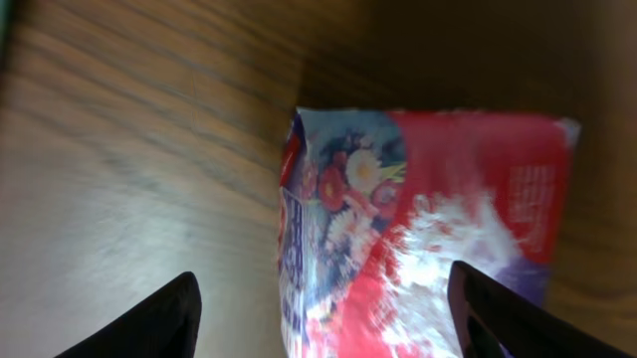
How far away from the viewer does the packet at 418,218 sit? 124 millimetres
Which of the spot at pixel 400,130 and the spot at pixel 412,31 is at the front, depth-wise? The spot at pixel 400,130
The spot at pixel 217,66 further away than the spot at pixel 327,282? Yes
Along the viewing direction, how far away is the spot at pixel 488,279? 78 millimetres
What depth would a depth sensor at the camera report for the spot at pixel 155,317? 72 millimetres
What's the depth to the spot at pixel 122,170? 159 millimetres
